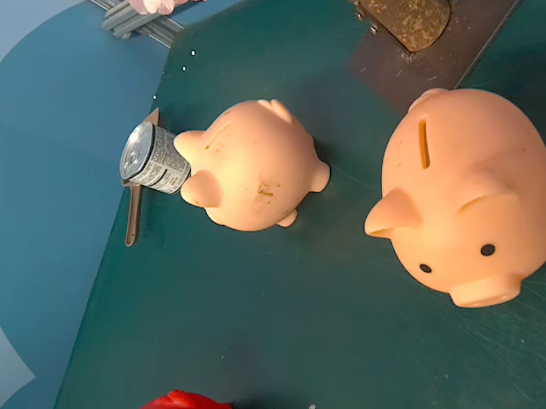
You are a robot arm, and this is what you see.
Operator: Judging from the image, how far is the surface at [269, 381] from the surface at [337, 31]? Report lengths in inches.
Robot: Around 13.7 in
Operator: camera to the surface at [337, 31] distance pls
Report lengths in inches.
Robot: Around 19.9 in
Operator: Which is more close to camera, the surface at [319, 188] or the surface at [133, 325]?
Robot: The surface at [319, 188]
